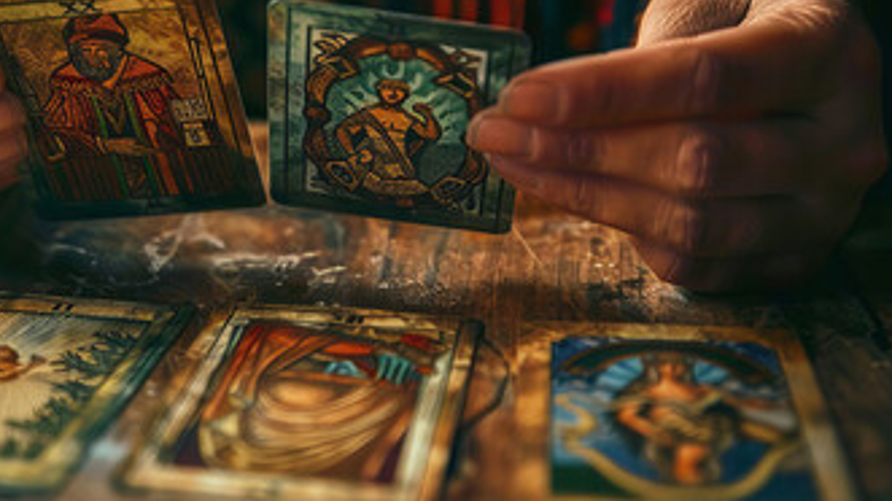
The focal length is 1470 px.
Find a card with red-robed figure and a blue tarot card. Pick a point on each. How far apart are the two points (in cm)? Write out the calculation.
Card with red-robed figure: pixel (122, 98), depth ≈ 41.9 cm
Blue tarot card: pixel (386, 114), depth ≈ 40.4 cm
Gap across the image ≈ 7.4 cm
Depth gap = 41.9 − 40.4 = 1.5 cm
Straight-line distance = √(gap across the image² + depth gap²) = √(7.4² + 1.5²) = 7.6 cm
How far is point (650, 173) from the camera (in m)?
0.369
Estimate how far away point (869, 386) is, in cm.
34.3
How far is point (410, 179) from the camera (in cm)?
41.2
